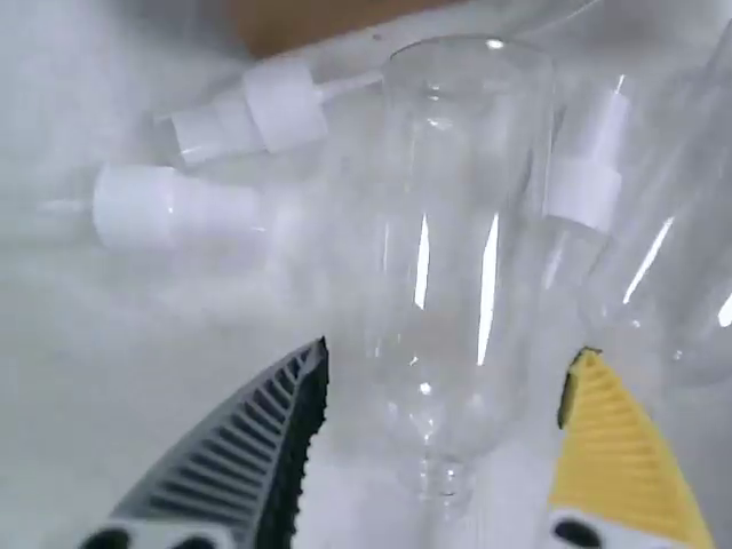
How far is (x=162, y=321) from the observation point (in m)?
0.182

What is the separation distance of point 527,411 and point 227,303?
112 millimetres

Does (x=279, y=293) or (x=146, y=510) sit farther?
(x=279, y=293)

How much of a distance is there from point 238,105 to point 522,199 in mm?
101

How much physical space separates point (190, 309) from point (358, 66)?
0.104 metres

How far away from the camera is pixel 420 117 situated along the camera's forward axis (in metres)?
0.177

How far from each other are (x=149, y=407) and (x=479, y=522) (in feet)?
0.403

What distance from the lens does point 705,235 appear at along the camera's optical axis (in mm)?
180

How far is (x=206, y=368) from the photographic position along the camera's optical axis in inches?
7.17

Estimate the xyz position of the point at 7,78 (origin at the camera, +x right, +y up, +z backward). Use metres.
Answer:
(-0.130, 0.072, -0.185)

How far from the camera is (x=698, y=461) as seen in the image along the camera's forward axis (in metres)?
0.183

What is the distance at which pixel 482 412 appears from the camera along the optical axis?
0.177m

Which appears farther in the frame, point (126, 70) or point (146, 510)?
point (126, 70)

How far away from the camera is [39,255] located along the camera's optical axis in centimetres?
18.3

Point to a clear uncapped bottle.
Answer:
(451, 228)

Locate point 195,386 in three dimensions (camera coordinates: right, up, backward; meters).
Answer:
(-0.061, -0.038, -0.182)

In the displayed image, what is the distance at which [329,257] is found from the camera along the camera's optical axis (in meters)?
0.183
